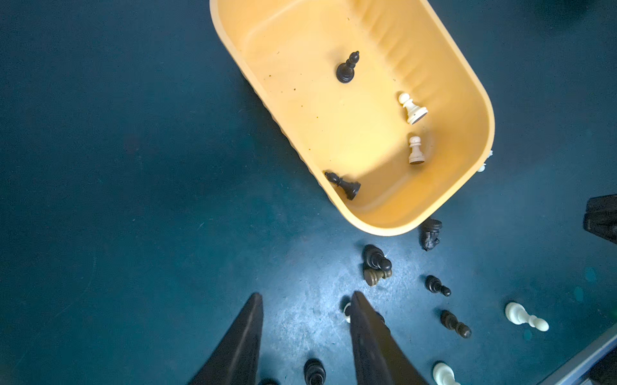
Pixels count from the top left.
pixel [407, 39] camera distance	21.2 cm
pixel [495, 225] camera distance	25.3 cm
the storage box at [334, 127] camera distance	22.8 cm
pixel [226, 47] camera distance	16.0 cm
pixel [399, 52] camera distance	22.5 cm
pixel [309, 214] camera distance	22.6 cm
